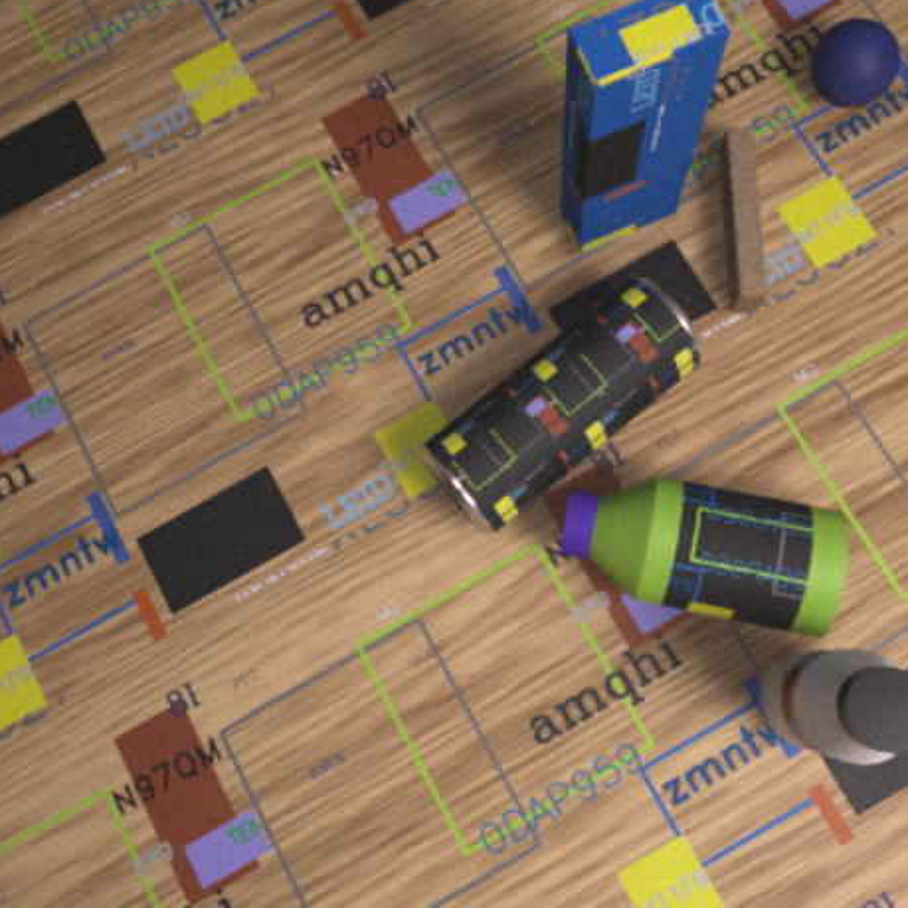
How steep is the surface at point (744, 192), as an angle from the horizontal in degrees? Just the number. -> 1
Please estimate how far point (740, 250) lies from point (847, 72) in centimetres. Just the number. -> 10.2
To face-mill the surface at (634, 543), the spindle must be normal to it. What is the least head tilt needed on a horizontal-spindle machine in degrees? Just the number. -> 53
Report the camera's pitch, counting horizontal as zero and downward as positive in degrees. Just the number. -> 78
